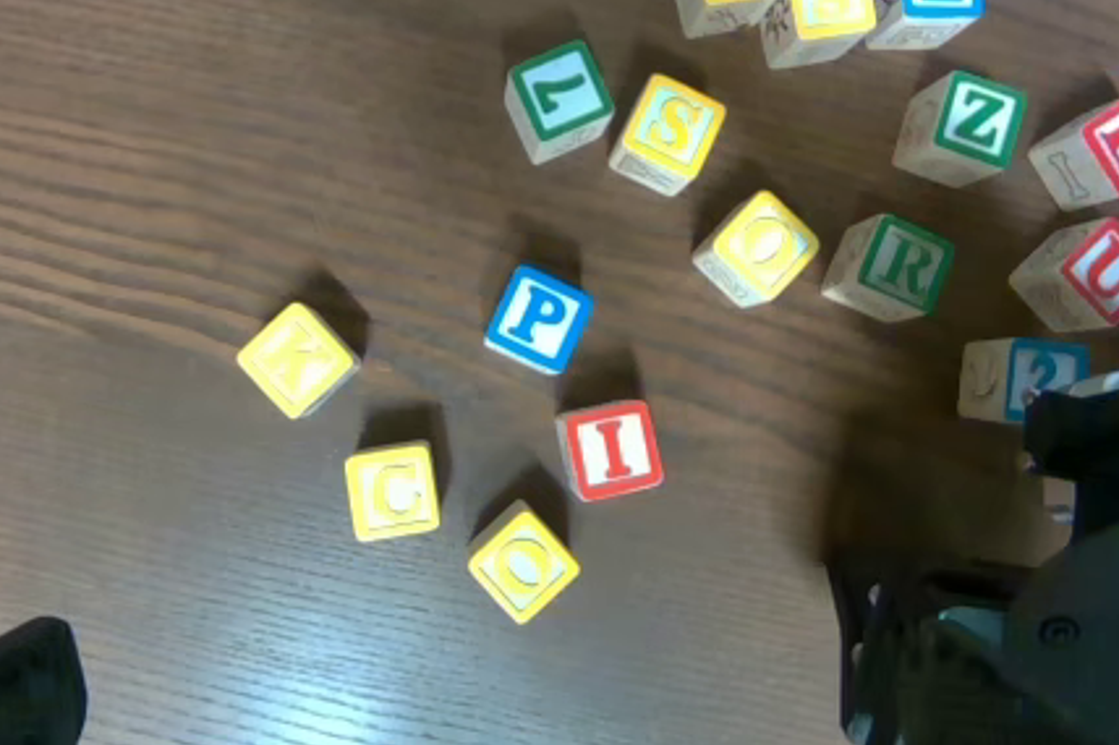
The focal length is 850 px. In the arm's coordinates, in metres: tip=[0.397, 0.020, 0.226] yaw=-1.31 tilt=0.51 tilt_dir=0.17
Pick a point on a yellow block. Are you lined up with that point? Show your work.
Yellow block: pixel (388, 474)
Spot straight below the gripper: (448, 488)
Offset right in the image ≈ -0.022 m
Offset up in the image ≈ 0.007 m
Image right, in the arm's axes = (cos(yaw), sin(yaw)) = (cos(-1.31), sin(-1.31)) = (0.258, -0.966)
Image up, in the arm's axes = (-sin(yaw), cos(yaw)) = (0.966, 0.258)
Move = offset right × image right + offset up × image up = -0.022 × (0.258, -0.966) + 0.007 × (0.966, 0.258) = (0.001, 0.023) m
Goal = tip + move = (0.397, 0.020) + (0.001, 0.023) = (0.398, 0.043) m
Distance to move = √(0.001² + 0.023²) = 0.023 m
Lined up (within 0.02 m)? 0.023 ≥ 0.02, so no
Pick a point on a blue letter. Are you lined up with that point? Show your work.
Blue letter: pixel (545, 307)
Spot straight below the gripper: (448, 488)
Offset right in the image ≈ 0.032 m
Offset up in the image ≈ 0.066 m
Image right, in the arm's axes = (cos(yaw), sin(yaw)) = (cos(-1.31), sin(-1.31)) = (0.258, -0.966)
Image up, in the arm's axes = (-sin(yaw), cos(yaw)) = (0.966, 0.258)
Move = offset right × image right + offset up × image up = 0.032 × (0.258, -0.966) + 0.066 × (0.966, 0.258) = (0.072, -0.014) m
Goal = tip + move = (0.397, 0.020) + (0.072, -0.014) = (0.469, 0.006) m
Distance to move = √(0.072² + (-0.014)²) = 0.073 m
Lined up (within 0.02 m)? 0.073 ≥ 0.02, so no
